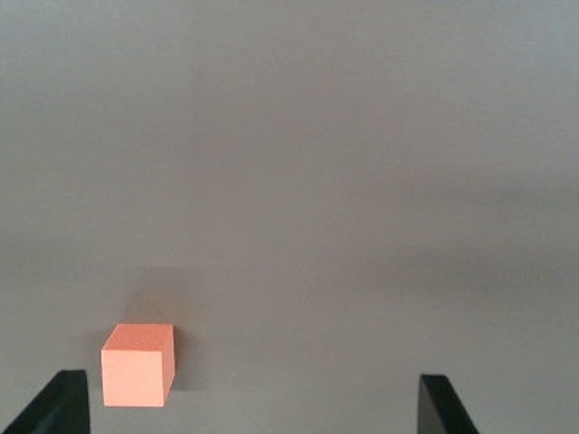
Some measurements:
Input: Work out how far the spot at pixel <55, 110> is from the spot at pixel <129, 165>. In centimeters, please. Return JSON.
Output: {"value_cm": 8.9}
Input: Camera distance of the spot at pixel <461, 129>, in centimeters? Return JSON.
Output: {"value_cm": 55.9}
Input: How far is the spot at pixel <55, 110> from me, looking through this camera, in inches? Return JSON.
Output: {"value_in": 21.5}
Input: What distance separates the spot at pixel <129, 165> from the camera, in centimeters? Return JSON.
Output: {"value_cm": 56.4}
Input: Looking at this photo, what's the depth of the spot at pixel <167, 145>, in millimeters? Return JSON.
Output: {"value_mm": 559}
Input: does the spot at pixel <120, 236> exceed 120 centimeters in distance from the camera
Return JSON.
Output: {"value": false}
